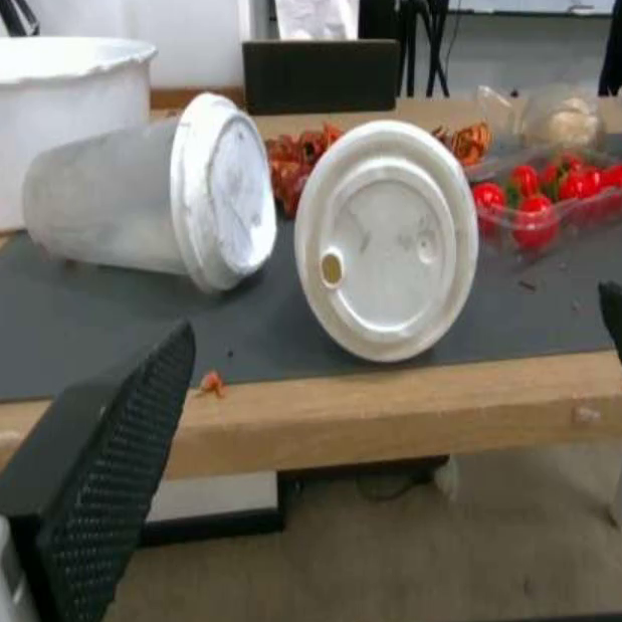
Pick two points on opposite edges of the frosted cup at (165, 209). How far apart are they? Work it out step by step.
True size ≈ 15.5 cm
Edge pixels: (49, 252), (269, 172)
Size in pixels = √((269 - 49)² + (252 - 172)²) = 234 px
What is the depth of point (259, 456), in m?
0.23
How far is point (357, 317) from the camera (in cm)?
23.5
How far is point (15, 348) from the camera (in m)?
0.27
